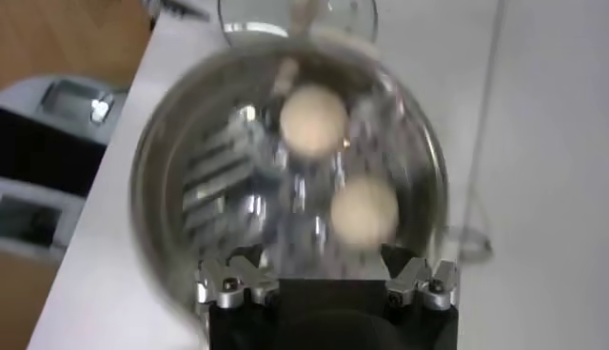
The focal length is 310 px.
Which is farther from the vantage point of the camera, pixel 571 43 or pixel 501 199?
pixel 571 43

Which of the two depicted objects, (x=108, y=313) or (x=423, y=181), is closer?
(x=423, y=181)

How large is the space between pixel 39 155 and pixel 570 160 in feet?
3.830

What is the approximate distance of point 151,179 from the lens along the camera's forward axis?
0.298 metres

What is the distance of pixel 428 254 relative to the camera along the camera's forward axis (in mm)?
294

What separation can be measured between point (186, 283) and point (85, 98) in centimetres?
101.9

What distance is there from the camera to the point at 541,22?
0.621 metres

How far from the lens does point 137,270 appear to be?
457mm

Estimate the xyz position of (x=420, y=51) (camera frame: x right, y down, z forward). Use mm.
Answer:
(208, -231, 575)

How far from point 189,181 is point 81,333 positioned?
29.8 cm

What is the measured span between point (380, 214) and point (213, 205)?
0.595ft

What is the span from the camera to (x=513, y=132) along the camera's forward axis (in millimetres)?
573

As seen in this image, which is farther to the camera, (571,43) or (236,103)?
(571,43)

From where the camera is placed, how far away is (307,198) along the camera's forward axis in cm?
35.8

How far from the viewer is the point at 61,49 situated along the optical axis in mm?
1191

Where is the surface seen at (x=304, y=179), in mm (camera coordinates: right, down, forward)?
(-5, 3, 360)

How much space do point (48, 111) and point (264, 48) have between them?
1035 mm

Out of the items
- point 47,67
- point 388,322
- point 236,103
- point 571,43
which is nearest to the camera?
point 388,322

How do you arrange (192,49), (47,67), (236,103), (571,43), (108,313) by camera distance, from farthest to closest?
(47,67), (571,43), (192,49), (108,313), (236,103)

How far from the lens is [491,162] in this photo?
557 mm

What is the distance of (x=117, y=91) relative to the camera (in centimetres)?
101.7

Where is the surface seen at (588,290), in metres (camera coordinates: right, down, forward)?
(0.489, 0.199, 0.540)

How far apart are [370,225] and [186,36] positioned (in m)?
0.446
